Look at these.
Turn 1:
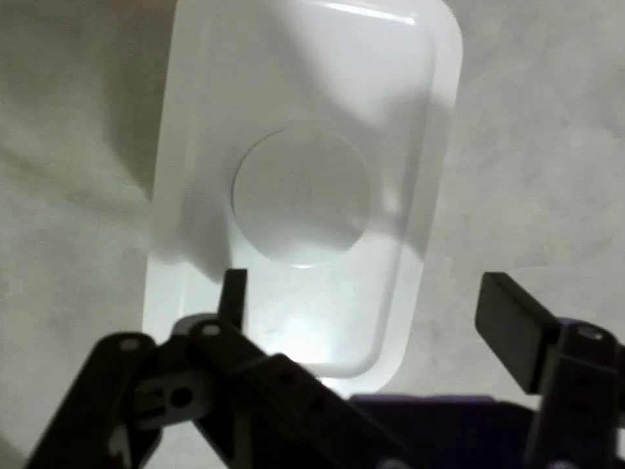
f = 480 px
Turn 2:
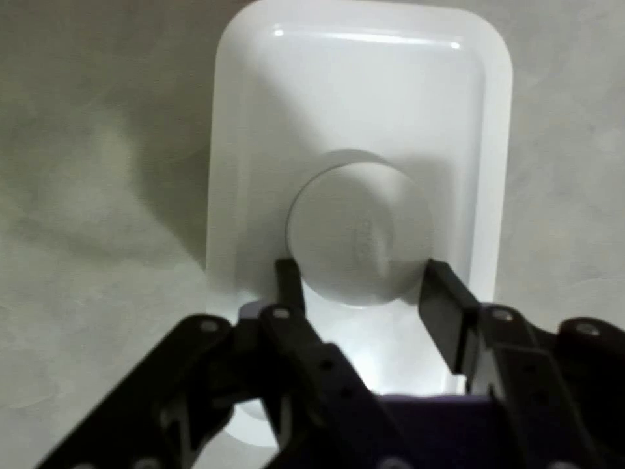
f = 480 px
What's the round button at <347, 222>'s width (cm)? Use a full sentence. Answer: The real width of the round button at <347, 222> is roughly 4.8 centimetres.
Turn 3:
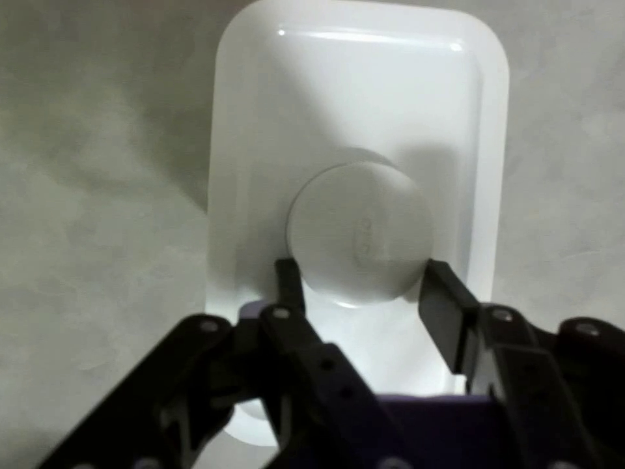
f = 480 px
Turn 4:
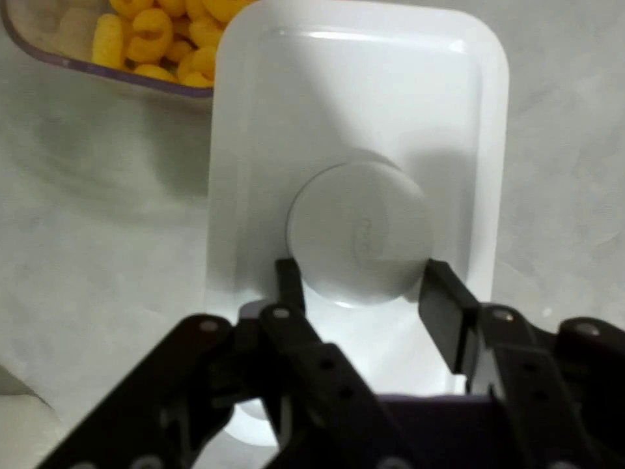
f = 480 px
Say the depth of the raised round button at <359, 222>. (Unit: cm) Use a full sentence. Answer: From the lens, the raised round button at <359, 222> is about 17.3 centimetres away.
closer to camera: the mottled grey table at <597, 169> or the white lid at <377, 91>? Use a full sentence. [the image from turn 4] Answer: Between the mottled grey table at <597, 169> and the white lid at <377, 91>, the lens is nearest to the white lid.
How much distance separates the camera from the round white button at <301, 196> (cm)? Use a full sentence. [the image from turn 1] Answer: The range from the camera to the round white button at <301, 196> is 17.8 centimetres.
